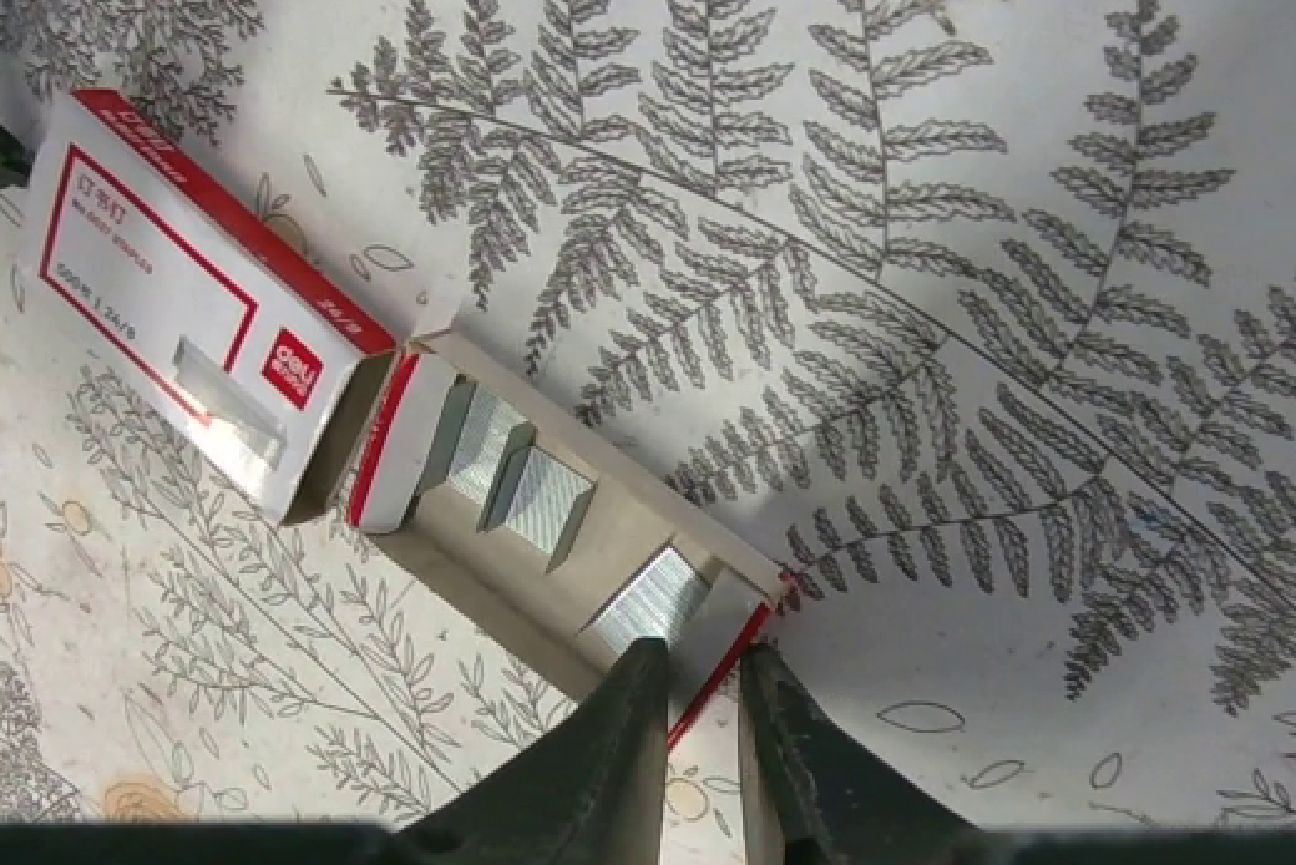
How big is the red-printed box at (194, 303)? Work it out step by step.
Physical span ≈ 7.0 cm
Edge pixels: (39, 163), (353, 447)
Span in pixels = √((353 - 39)² + (447 - 163)²) = 423 px
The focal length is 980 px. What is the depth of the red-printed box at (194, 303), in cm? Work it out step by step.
Distance = focal length × physical span / span in pixels = 980 × 7.0 / 423 = 16.2 cm
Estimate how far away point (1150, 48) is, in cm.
10.5
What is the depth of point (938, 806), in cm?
8.5
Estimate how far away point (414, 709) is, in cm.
18.8
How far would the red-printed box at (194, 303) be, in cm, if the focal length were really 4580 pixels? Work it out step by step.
Distance = focal length × physical span / span in pixels = 4580 × 7.0 / 423 = 75.8 cm
